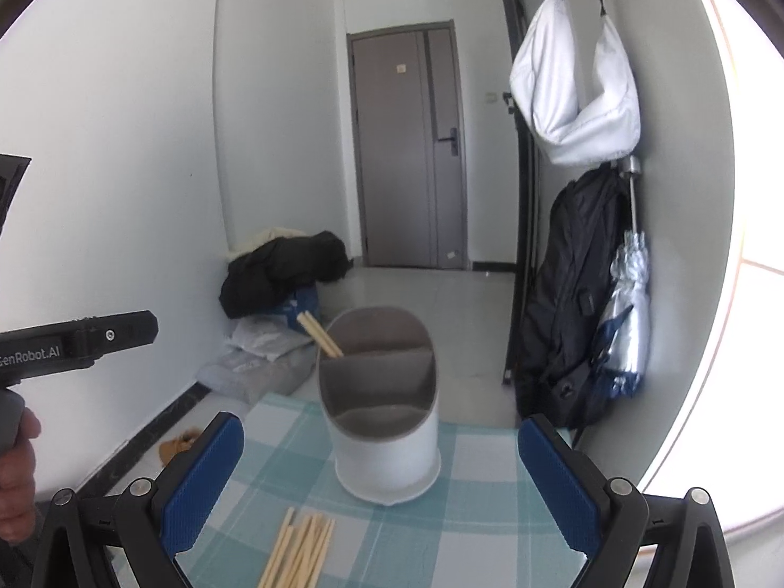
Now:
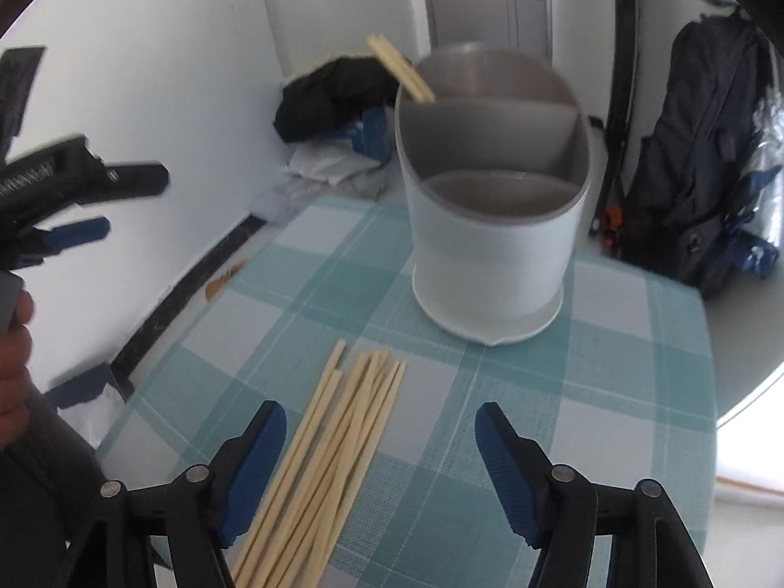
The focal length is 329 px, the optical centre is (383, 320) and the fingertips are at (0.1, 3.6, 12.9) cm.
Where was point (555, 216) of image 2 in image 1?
[416, 428]
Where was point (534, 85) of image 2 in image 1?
[406, 334]
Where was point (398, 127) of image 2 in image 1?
[317, 373]
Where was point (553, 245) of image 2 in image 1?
[415, 445]
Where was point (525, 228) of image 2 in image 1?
[394, 441]
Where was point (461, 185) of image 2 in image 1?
[358, 416]
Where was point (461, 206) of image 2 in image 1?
[357, 434]
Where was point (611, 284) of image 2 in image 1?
[482, 447]
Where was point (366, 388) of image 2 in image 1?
[310, 537]
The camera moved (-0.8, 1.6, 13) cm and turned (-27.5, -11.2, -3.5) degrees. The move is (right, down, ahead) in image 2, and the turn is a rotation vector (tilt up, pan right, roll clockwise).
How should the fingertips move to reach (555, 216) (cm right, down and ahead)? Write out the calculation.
Same point in image 1: (416, 428)
Lens distortion: too large to triangulate
Depth ≈ 13.4 cm
Right of the camera ≈ 8.1 cm
Down from the camera ≈ -4.9 cm
From the fingertips = (right, down, depth) - fingertips = (8.1, -4.9, 13.4) - (0.1, 3.6, 12.9) = (8.0, -8.5, 0.5) cm
Would the fingertips close on that exact spot? no
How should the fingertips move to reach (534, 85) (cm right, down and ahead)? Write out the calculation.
Same point in image 1: (406, 334)
Lens distortion: too large to triangulate
Depth ≈ 15.2 cm
Right of the camera ≈ 9.5 cm
Down from the camera ≈ -14.8 cm
From the fingertips = (right, down, depth) - fingertips = (9.5, -14.8, 15.2) - (0.1, 3.6, 12.9) = (9.4, -18.4, 2.3) cm
Would the fingertips close on that exact spot? no
